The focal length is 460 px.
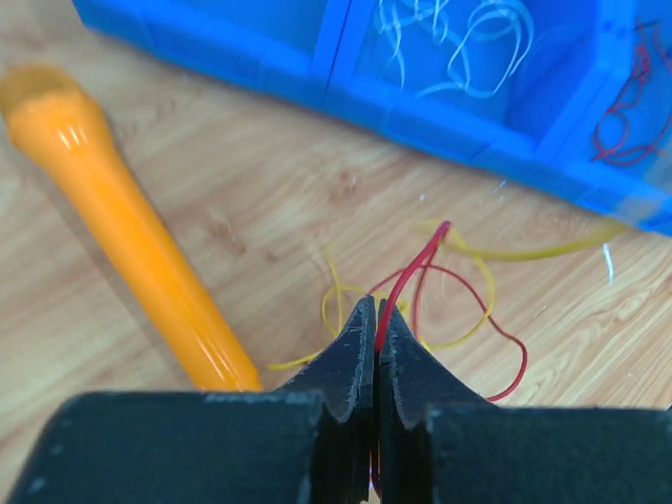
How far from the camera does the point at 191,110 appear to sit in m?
0.318

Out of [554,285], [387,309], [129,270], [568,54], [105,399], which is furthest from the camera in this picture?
[554,285]

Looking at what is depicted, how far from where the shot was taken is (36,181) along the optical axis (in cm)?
28.9

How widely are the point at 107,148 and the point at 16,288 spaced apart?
3.68 inches

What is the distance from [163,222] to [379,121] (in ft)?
0.498

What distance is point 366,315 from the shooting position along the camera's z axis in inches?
4.87

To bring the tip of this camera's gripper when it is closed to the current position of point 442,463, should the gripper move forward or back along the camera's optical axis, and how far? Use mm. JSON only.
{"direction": "back", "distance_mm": 117}

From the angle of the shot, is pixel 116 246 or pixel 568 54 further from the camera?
pixel 568 54

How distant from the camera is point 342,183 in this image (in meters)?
0.321

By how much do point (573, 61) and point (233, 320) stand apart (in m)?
0.267

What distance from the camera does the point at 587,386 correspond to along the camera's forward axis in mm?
309

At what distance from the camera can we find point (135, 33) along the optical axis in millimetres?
287

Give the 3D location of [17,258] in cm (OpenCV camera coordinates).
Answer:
(-18.0, 0.4, 27.5)

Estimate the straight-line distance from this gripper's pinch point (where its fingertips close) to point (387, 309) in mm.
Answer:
20

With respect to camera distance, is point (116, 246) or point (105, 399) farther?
point (116, 246)

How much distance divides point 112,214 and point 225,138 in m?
0.094

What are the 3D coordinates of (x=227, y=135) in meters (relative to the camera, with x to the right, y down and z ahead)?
(-0.073, -0.079, 0.317)

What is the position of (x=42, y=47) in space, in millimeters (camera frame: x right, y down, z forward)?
(-189, -132, 313)

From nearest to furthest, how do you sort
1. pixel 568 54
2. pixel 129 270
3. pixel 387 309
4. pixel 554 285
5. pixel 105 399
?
pixel 105 399, pixel 387 309, pixel 129 270, pixel 568 54, pixel 554 285

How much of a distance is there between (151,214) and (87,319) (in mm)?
70

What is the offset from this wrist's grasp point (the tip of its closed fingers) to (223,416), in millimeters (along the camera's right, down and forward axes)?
(-22, -7, -115)

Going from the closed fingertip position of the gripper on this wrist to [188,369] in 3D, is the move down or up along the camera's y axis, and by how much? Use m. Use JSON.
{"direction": "down", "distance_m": 0.044}

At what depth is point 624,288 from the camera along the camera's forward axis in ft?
1.103

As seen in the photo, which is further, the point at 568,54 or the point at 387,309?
the point at 568,54

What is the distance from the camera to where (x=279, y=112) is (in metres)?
0.328

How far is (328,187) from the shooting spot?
12.54 inches

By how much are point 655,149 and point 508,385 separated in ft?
0.840
